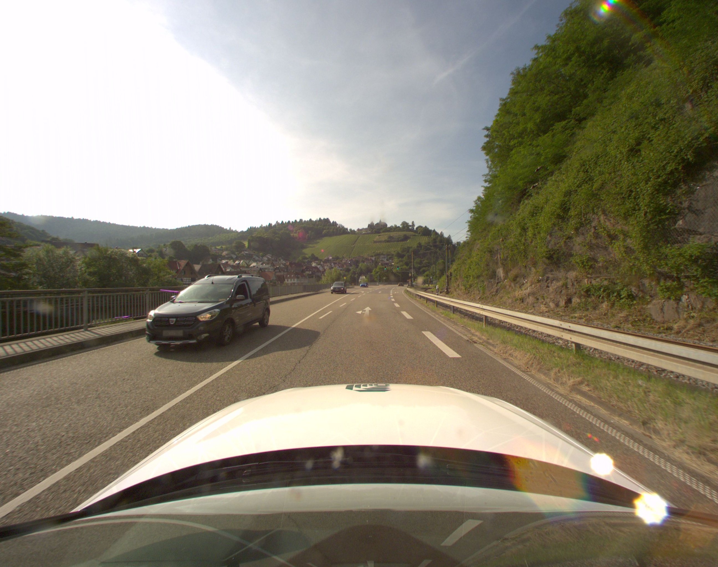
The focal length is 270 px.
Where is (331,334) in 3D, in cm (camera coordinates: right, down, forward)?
(-98, 157, 808)

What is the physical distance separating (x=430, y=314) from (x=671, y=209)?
371 inches

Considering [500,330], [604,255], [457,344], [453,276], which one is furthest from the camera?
[453,276]

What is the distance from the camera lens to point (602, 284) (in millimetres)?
12647

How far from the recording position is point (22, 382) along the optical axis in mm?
4302

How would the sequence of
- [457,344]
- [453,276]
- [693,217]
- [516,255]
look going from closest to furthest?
[457,344]
[693,217]
[516,255]
[453,276]

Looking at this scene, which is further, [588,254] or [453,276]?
[453,276]

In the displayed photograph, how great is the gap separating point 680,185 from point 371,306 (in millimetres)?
14568

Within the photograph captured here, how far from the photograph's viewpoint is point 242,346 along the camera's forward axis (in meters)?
6.57

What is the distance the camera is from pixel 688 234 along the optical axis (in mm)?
9317

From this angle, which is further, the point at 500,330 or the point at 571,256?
the point at 571,256

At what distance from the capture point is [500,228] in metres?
23.2

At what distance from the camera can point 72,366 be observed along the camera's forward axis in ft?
17.0

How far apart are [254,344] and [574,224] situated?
16.5 metres

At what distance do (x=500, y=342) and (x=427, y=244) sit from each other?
3476 centimetres

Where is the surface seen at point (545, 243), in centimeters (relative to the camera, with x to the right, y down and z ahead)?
(1127, -237, 1668)

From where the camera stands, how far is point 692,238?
9177mm

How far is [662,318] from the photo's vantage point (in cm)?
985

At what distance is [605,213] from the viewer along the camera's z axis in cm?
1281

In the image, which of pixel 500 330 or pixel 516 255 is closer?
pixel 500 330

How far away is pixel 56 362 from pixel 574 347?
9.94m

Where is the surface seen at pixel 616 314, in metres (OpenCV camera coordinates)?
(10.75, 1.37, 11.46)

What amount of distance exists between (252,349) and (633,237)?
14124 mm
